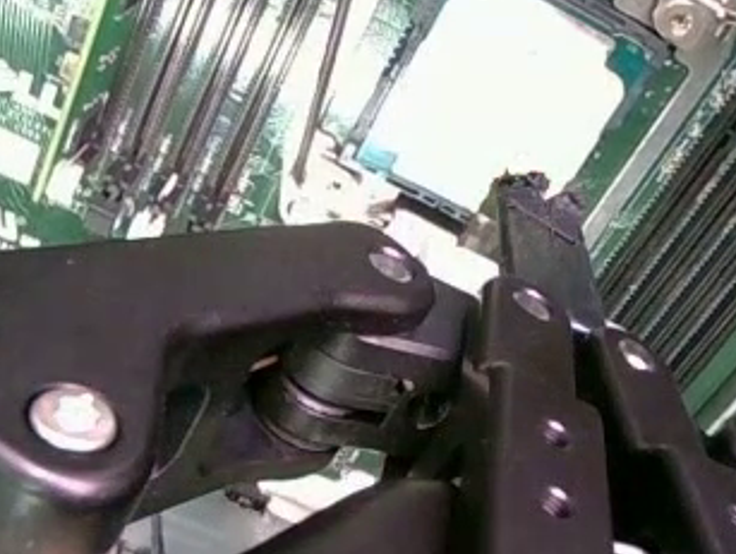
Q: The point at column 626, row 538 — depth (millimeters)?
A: About 99 mm.
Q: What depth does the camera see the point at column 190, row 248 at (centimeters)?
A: About 10.0 cm.
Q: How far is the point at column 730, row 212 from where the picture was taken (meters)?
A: About 0.214 m.
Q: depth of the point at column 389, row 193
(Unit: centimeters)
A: About 22.0 cm.
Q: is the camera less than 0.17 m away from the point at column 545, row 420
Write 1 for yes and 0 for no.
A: 1
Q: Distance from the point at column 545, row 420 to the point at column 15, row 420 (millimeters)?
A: About 49 mm.
